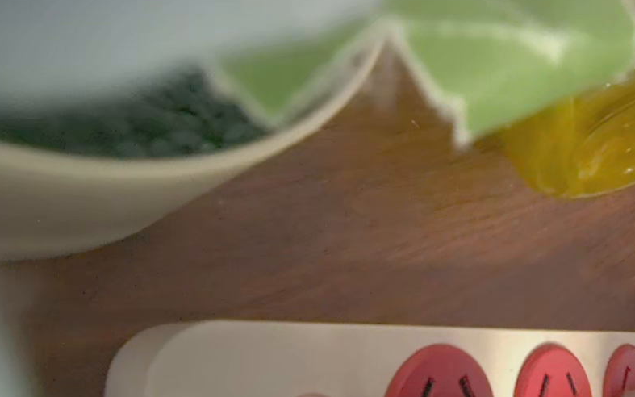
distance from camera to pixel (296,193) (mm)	178
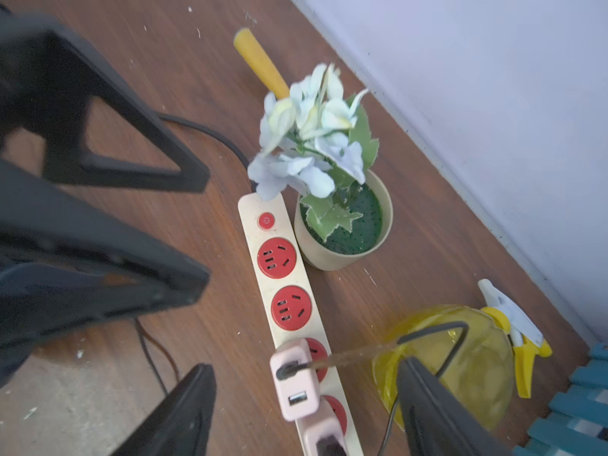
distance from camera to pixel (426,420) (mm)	74
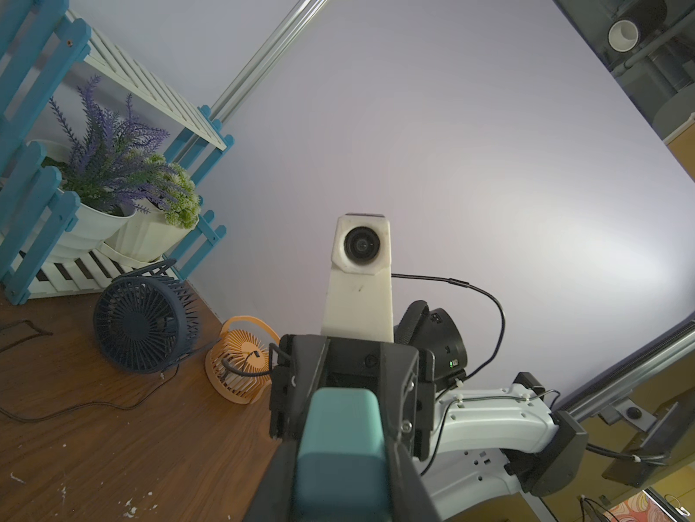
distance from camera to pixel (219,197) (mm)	725
